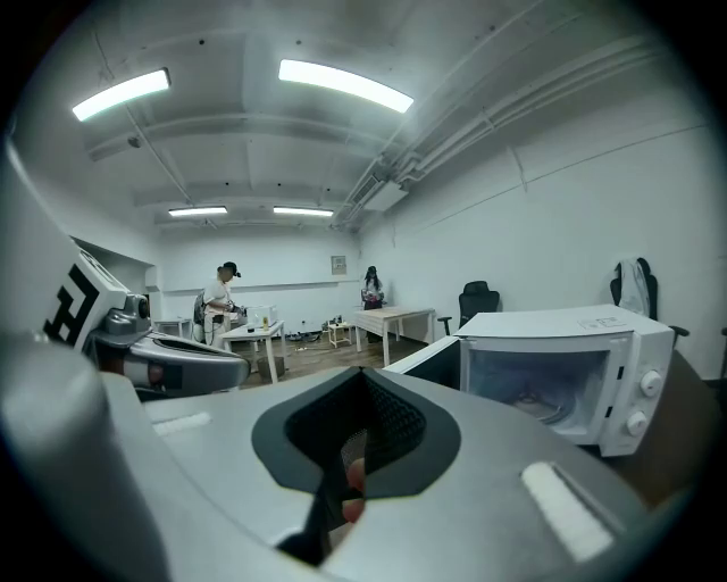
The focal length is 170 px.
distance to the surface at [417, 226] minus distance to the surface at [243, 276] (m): -0.89
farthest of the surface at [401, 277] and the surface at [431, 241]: surface at [401, 277]
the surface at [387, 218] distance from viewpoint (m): 3.74
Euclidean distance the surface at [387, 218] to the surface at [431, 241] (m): 1.42
